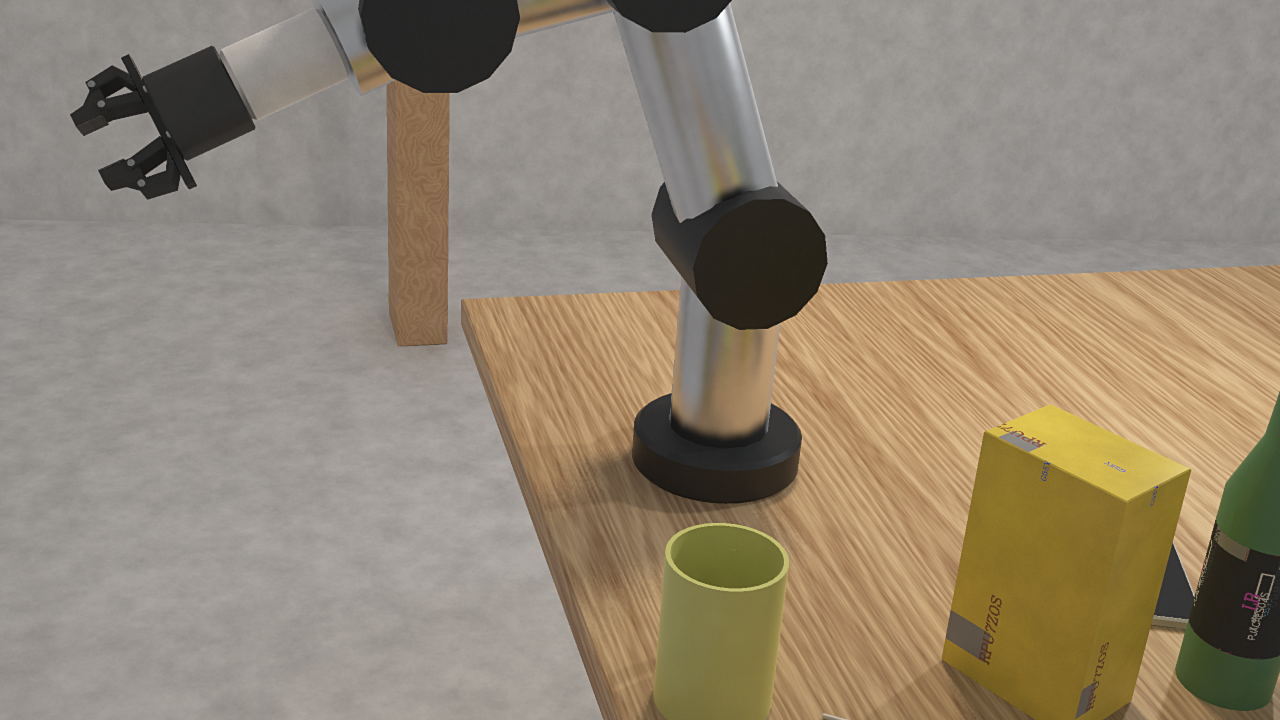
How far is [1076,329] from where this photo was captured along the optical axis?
1.457 metres

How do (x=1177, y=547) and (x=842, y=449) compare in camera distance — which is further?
(x=842, y=449)

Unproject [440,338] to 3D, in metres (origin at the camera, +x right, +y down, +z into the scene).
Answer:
(-0.404, -0.044, 2.936)

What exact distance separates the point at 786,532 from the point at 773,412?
0.130 metres

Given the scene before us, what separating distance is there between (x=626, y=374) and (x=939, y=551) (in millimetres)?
354

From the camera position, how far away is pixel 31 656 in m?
1.965

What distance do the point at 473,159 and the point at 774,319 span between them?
2.532 meters

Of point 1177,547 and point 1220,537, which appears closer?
point 1220,537

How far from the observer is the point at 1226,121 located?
12.102 ft

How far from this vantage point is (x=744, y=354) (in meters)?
1.079

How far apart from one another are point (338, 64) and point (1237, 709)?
70.7 centimetres

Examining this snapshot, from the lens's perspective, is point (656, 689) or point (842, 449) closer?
point (656, 689)

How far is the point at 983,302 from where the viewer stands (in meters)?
1.507

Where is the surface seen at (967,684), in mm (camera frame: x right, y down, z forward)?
(208, 206, 920)

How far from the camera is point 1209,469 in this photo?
1.204 metres

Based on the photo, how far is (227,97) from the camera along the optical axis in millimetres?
924

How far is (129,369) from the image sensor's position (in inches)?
108.54
